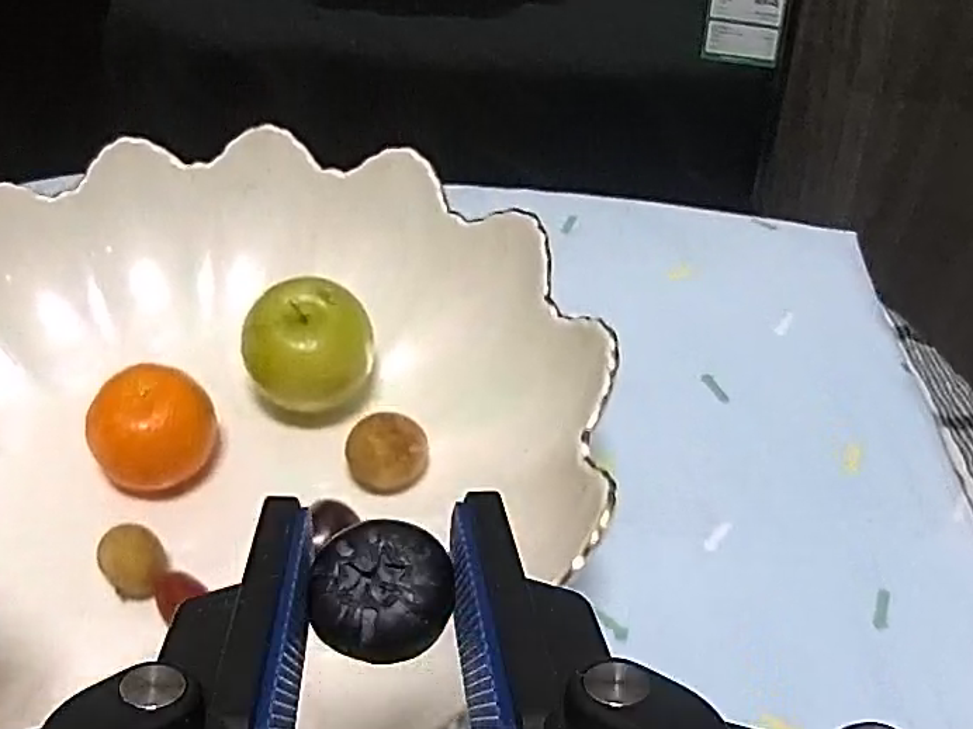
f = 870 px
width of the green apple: 0.046 meters
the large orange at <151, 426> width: 0.044 meters
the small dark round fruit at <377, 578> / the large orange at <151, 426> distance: 0.188 meters
